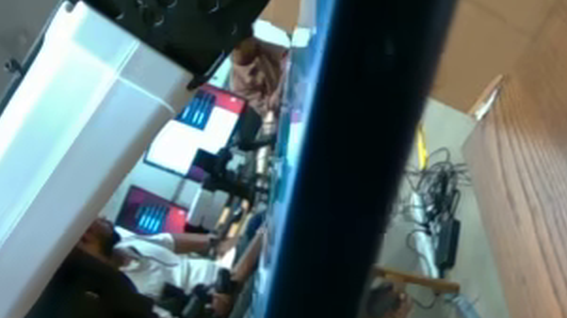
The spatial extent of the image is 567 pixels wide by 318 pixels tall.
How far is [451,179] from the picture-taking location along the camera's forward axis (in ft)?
8.30

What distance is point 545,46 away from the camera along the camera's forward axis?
759 millimetres

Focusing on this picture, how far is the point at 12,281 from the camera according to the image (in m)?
0.27

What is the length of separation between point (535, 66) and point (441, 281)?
1.68 m

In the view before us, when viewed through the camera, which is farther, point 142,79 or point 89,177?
point 89,177

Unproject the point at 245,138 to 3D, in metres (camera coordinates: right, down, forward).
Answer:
(-0.173, -0.105, 2.916)

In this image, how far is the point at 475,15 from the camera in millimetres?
810

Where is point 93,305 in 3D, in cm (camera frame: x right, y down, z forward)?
(-9.6, 7.3, 32.5)

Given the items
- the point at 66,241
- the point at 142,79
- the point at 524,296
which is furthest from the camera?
the point at 524,296

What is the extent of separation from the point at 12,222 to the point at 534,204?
22.22 inches

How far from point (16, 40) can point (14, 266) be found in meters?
3.90

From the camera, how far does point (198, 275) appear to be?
2020 mm

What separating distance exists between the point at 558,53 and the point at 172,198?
8.324 ft

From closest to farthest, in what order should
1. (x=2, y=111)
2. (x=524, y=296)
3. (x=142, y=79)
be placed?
(x=142, y=79)
(x=2, y=111)
(x=524, y=296)

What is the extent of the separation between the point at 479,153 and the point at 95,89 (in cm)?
70.4

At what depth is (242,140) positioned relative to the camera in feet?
9.46

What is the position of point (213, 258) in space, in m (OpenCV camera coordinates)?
(-0.262, 0.375, 2.419)

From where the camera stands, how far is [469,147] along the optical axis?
869mm

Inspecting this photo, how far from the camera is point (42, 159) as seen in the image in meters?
0.24

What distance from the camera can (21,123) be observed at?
23.0cm

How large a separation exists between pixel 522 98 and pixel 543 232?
0.692 ft

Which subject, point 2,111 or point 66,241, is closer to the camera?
point 2,111
